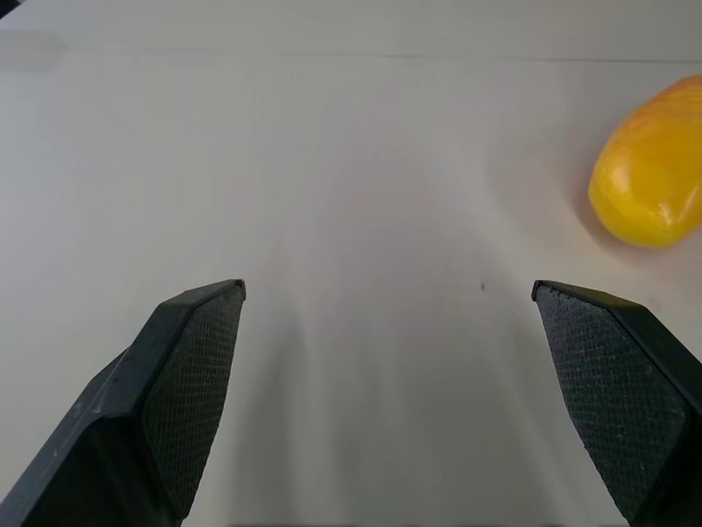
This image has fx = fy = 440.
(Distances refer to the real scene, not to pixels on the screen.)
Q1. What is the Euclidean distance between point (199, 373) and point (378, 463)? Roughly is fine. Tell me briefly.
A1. Close to 6 centimeters.

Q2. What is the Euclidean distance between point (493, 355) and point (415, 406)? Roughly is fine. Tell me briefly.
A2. Close to 3 centimeters.

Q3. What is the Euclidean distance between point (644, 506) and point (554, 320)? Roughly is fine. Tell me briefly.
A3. Close to 4 centimeters.

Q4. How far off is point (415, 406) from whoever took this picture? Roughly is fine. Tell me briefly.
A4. 13 centimeters, roughly.

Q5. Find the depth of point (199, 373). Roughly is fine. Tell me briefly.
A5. I'd say 7 centimeters.

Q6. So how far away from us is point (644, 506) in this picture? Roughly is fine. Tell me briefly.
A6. Roughly 6 centimeters from the viewpoint.

